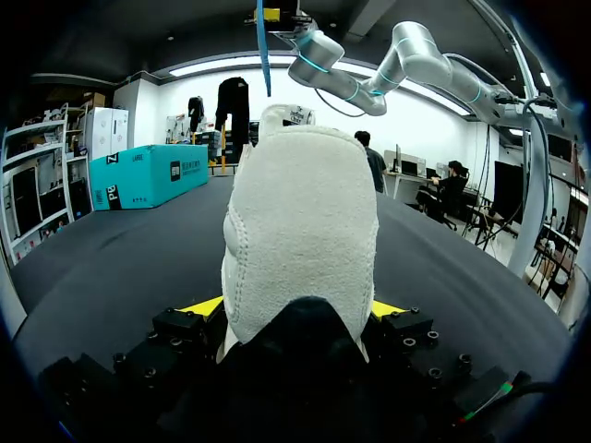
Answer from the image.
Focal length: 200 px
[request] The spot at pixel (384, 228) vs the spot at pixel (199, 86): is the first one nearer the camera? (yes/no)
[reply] Yes
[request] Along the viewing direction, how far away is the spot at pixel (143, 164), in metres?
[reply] 0.34 m
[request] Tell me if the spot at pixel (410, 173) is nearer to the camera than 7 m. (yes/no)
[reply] Yes
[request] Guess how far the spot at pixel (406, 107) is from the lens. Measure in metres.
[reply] 2.80 m
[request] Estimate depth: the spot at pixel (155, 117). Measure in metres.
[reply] 2.65 m
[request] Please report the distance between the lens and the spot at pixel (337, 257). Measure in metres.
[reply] 0.07 m
